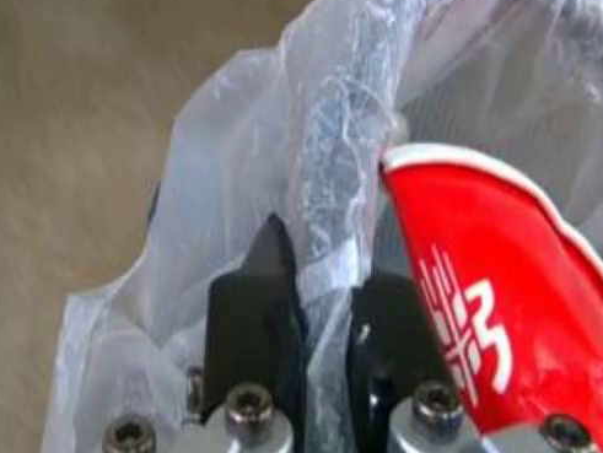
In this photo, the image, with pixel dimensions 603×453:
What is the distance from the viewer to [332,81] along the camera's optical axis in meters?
0.129

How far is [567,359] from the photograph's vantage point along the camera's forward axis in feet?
0.463

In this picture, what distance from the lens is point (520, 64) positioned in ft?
0.652

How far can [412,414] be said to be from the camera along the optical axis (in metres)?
0.095

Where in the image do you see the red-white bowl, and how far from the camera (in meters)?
(509, 341), 0.142 meters

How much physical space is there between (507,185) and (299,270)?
71 mm

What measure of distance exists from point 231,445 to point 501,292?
0.283 feet

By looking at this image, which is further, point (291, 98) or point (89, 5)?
point (89, 5)

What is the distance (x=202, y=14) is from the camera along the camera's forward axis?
0.767 m

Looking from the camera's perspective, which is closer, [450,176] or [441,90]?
[450,176]

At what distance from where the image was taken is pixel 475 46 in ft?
0.618

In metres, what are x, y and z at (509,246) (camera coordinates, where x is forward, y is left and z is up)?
(0.153, -0.051, -0.004)

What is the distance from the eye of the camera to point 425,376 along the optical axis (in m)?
0.102

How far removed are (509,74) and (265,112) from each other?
92 mm

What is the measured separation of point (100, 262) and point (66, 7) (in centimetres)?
26.2

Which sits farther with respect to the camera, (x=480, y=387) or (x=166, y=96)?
(x=166, y=96)

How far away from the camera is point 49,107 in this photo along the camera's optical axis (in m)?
0.584

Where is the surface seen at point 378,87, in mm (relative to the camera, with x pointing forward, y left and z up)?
(131, -16, 22)
